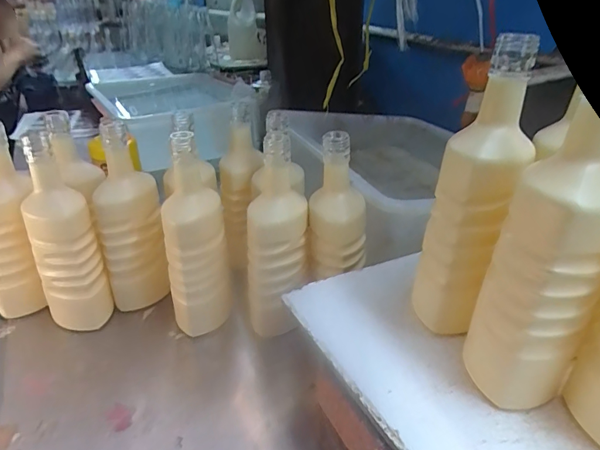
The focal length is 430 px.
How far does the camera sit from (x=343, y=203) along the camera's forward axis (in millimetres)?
490

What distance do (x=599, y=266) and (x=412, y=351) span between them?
0.552ft

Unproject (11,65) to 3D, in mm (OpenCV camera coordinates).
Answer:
(-648, -359, 962)

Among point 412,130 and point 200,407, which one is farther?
point 412,130

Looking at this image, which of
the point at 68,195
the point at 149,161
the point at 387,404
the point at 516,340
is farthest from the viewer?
the point at 149,161

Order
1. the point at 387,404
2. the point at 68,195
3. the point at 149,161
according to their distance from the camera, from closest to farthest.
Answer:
the point at 387,404, the point at 68,195, the point at 149,161

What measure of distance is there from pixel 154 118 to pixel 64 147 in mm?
291

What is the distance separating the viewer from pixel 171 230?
0.479 m

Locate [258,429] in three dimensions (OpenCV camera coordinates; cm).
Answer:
(-4.4, 21.2, 44.5)

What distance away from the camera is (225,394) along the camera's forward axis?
48.0 cm

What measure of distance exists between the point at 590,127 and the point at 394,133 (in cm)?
68.7

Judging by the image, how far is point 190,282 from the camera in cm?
51.8

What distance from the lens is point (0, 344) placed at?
0.528 meters

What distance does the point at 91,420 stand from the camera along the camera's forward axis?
451 millimetres

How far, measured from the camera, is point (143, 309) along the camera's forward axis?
0.599 m

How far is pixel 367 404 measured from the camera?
331 millimetres

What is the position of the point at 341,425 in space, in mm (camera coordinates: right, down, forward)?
(36, 171, 365)

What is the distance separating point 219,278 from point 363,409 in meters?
0.272

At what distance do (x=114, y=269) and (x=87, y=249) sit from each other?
0.167ft

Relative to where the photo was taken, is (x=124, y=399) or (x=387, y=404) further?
(x=124, y=399)

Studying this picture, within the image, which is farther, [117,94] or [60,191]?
[117,94]

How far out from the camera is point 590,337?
30.6 centimetres

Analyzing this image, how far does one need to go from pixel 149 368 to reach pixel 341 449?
258mm
